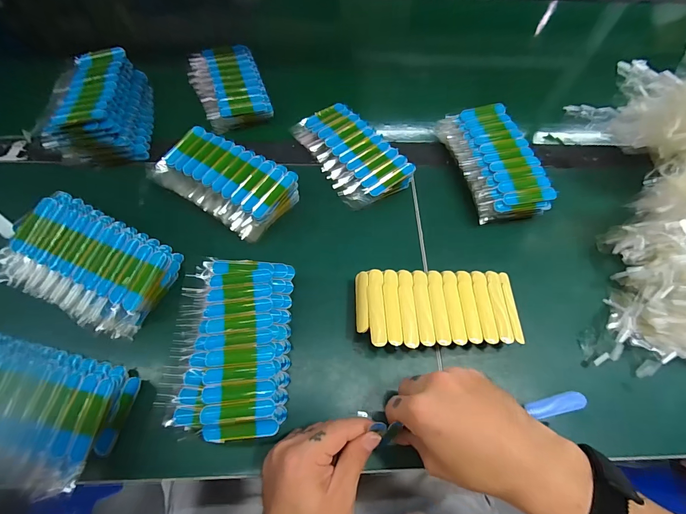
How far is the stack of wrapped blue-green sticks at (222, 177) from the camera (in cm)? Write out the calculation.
Opposite edges: (176, 144), (283, 215)
Actual size ≈ 15.3 cm
Size in the image = √((283 − 176)² + (215 − 144)²) = 128 px
Focal length ≈ 350 px
Depth = focal length × actual size ÷ size in the image = 350 × 15.3 ÷ 128 = 41.8 cm
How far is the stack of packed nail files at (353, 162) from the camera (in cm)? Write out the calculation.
Opposite edges: (311, 115), (391, 194)
Actual size ≈ 14.7 cm
Size in the image = √((391 − 311)² + (194 − 115)²) = 112 px
Depth = focal length × actual size ÷ size in the image = 350 × 14.7 ÷ 112 = 45.9 cm
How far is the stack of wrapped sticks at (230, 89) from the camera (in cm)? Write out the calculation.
Opposite edges: (212, 48), (241, 125)
Actual size ≈ 12.1 cm
Size in the image = √((241 − 212)² + (125 − 48)²) = 82 px
Depth = focal length × actual size ÷ size in the image = 350 × 12.1 ÷ 82 = 51.6 cm
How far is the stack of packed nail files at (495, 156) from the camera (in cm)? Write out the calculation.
Opposite edges: (469, 108), (522, 217)
Actual size ≈ 15.4 cm
Size in the image = √((522 − 469)² + (217 − 108)²) = 121 px
Depth = focal length × actual size ÷ size in the image = 350 × 15.4 ÷ 121 = 44.5 cm
